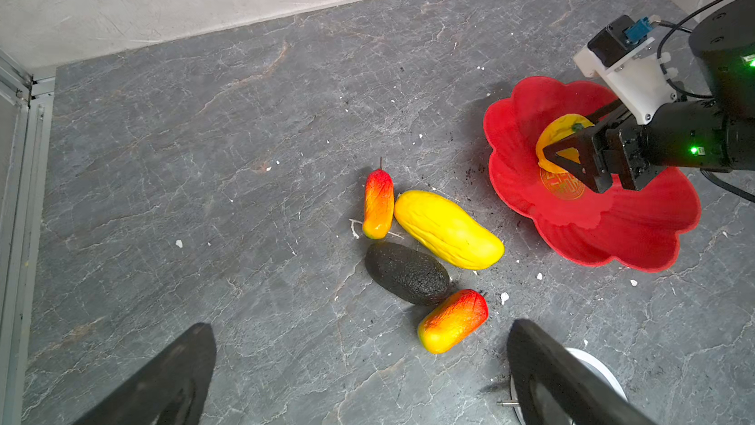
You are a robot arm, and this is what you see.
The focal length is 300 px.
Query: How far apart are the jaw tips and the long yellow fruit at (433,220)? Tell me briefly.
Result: 262 millimetres from the fingertips.
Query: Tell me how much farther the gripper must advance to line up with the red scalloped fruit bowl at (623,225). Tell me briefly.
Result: 239 millimetres.
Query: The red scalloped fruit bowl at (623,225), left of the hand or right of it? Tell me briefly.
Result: Should be right.
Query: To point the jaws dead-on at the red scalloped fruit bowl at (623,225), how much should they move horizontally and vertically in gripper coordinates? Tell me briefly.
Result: Move the gripper 324 millimetres right and 136 millimetres down.
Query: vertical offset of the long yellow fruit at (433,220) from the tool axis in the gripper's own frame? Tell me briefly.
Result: You'd move 113 millimetres down.
